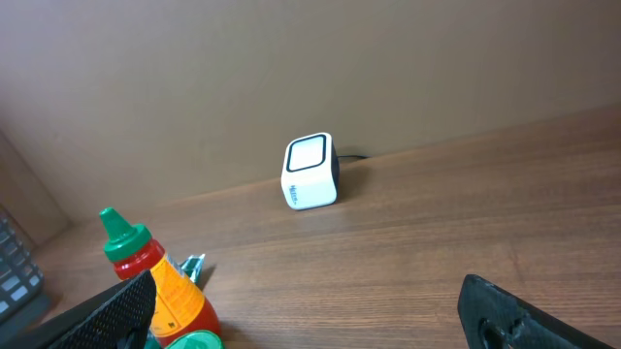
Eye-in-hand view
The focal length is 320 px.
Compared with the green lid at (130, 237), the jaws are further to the right in the image.
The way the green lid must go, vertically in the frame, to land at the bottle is down.
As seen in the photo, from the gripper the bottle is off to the left.
